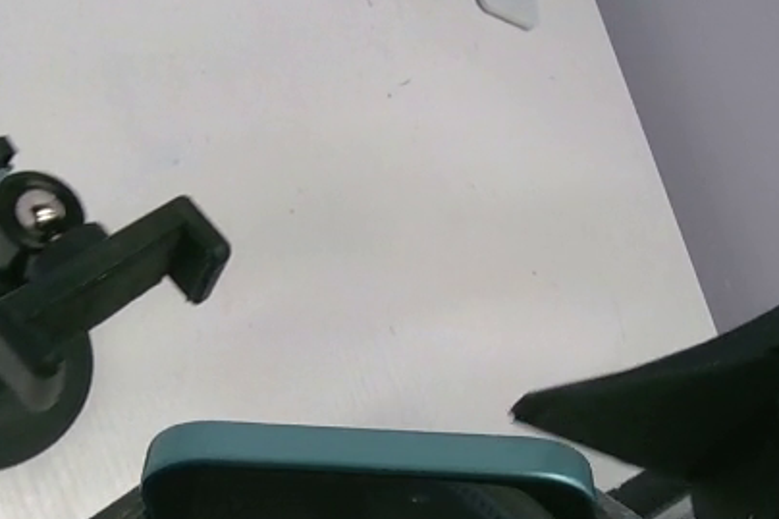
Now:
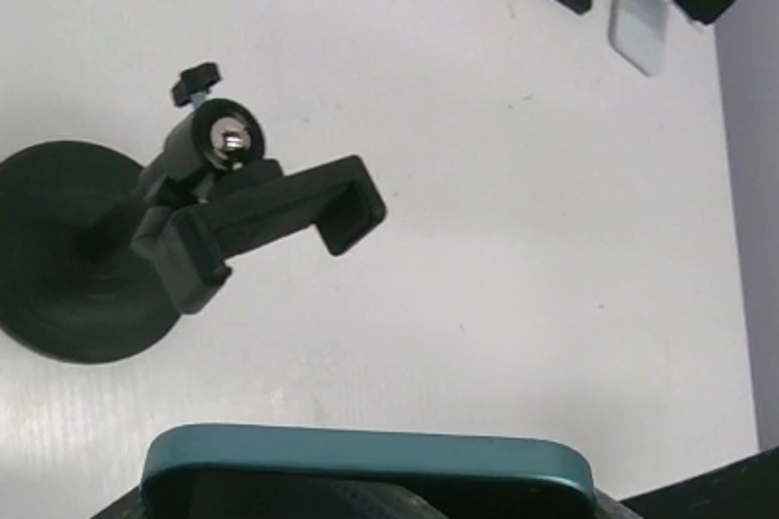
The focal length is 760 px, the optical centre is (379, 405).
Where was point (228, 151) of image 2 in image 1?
[41, 226]
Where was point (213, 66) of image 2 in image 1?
[4, 139]
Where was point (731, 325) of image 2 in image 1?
[673, 257]
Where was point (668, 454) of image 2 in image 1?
hidden
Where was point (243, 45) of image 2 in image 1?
[91, 101]
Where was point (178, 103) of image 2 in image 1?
out of view
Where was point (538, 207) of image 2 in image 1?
[444, 189]
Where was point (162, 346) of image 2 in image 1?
[77, 431]
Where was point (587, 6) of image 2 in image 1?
out of view
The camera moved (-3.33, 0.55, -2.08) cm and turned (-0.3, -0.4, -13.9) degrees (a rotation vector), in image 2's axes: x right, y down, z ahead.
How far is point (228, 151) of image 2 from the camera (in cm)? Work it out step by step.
In image 1: (41, 226)
Lens distortion: small
Corrected for the turn = (41, 226) rotated by (0.3, 0.4, 13.9) degrees = (100, 147)
Parallax in x = 100 - 228 = -128 px
Pixels from centre = 100 - 379 = -279 px
Depth = (focal length * move right - pixels from centre * move ahead) / parallax = (760 * (-3.33) - (-279) * (-2.08)) / (-128) = (-2530.8 - 580.32) / (-128) = -3111.12 / (-128) = 24.3 cm
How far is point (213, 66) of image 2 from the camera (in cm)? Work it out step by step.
In image 1: (4, 139)
Lens distortion: small
Corrected for the turn = (4, 139) rotated by (0.3, 0.4, 13.9) degrees = (85, 54)
Parallax in x = 85 - 213 = -128 px
Pixels from centre = 85 - 379 = -294 px
Depth = (focal length * move right - pixels from centre * move ahead) / parallax = (760 * (-3.33) - (-294) * (-2.08)) / (-128) = (-2530.8 - 611.52) / (-128) = -3142.32 / (-128) = 24.5 cm
